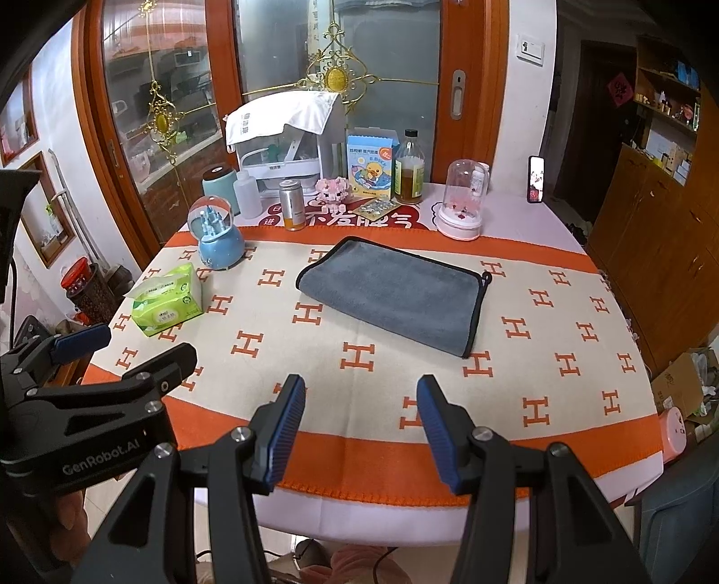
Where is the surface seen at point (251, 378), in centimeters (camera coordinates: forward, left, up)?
(36.7, 15.7, -10.0)

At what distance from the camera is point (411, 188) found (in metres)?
0.65

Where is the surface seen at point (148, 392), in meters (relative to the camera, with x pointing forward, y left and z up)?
(0.089, 0.091, -0.036)

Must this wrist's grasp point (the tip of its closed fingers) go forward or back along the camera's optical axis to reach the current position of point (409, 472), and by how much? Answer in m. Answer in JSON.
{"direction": "forward", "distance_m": 0.151}

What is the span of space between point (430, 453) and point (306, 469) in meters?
0.15

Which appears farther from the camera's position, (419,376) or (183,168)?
(183,168)

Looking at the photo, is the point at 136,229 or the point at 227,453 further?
the point at 136,229

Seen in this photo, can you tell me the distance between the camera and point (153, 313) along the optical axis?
1.260 ft

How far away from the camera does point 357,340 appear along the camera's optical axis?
1.337 ft

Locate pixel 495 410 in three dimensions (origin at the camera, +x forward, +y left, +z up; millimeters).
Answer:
(324, -184, -139)

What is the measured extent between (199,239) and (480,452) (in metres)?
0.59

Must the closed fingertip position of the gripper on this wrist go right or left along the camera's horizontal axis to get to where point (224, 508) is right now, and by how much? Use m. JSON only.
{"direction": "left", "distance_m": 0.035}

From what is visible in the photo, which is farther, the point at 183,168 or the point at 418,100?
the point at 183,168

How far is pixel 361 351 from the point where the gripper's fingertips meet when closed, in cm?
26.7

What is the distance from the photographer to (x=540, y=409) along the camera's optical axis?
0.32 meters

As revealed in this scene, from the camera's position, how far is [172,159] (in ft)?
2.65

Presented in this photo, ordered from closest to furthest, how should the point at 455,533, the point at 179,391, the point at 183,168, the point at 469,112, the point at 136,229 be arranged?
the point at 455,533 → the point at 179,391 → the point at 469,112 → the point at 183,168 → the point at 136,229

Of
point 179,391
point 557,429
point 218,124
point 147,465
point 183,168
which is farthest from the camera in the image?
point 183,168

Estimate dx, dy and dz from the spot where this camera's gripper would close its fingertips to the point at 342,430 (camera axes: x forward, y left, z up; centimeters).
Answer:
(18.9, 2.3, -11.5)

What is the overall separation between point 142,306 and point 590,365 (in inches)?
31.69

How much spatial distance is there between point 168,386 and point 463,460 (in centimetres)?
13.1

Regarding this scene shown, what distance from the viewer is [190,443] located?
29.4 cm

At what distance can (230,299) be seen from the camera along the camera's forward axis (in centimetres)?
47.1

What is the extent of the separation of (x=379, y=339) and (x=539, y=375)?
260 mm

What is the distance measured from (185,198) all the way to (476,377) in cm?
139.0

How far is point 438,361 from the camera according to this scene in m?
0.38

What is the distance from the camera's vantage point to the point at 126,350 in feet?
1.29
